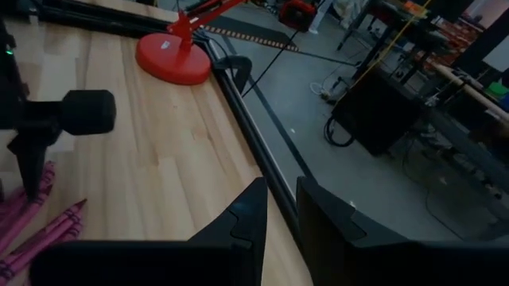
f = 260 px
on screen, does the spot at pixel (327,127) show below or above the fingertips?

In the picture, the spot at pixel (327,127) is above the fingertips.

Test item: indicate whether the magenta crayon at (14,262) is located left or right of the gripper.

Left, I think.

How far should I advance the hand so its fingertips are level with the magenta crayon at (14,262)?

7 centimeters ahead.

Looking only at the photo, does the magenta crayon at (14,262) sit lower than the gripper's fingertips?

Yes.

